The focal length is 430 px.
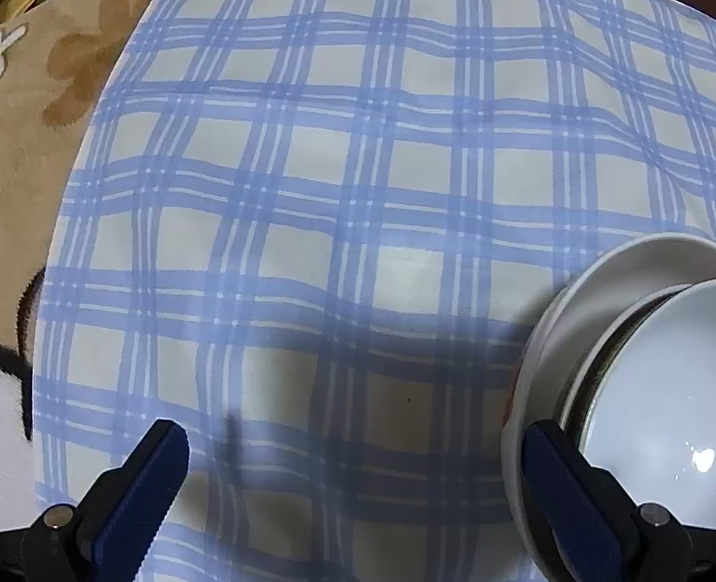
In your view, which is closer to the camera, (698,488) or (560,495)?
(560,495)

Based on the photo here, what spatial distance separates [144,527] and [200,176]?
15.7cm

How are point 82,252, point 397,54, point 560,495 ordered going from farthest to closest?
1. point 397,54
2. point 82,252
3. point 560,495

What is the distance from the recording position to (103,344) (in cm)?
17.6

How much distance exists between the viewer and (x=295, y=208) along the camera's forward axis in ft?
0.621

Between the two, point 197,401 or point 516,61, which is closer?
point 197,401

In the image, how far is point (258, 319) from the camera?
0.166 meters

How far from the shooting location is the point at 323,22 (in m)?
0.217

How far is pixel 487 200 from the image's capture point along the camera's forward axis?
0.186 metres

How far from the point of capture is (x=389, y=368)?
0.548ft

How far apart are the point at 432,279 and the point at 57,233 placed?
0.195 meters

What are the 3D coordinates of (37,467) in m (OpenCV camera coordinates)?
(-0.167, 0.090, 0.164)

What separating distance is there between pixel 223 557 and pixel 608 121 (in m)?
0.274

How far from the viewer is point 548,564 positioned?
10.0cm

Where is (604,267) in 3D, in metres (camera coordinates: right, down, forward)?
(0.079, -0.008, 0.122)

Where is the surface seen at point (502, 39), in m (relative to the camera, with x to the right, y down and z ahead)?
(0.080, -0.141, 0.203)

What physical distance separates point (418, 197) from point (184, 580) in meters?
0.206

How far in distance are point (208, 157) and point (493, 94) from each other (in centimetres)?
14.5

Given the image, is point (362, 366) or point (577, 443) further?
point (362, 366)

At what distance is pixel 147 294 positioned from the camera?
177 mm

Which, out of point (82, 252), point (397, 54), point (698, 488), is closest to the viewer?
point (698, 488)

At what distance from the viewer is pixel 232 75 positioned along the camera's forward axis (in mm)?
209

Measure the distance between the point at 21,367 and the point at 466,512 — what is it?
23.4 centimetres
